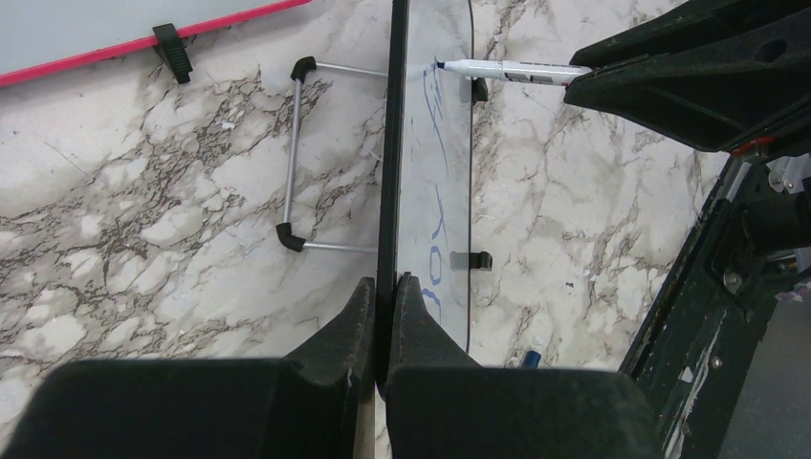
Q1. How far left or right of the fingertips is the white marker near (x=522, y=72)?
A1. Right by 2.6 inches.

Q2. how far till the fingertips are even with the whiteboard near (x=60, y=33)
A2. About 6.7 inches.

Q3. how far till the fingertips are even with the white marker near (x=522, y=72)
A3. About 4.6 inches.

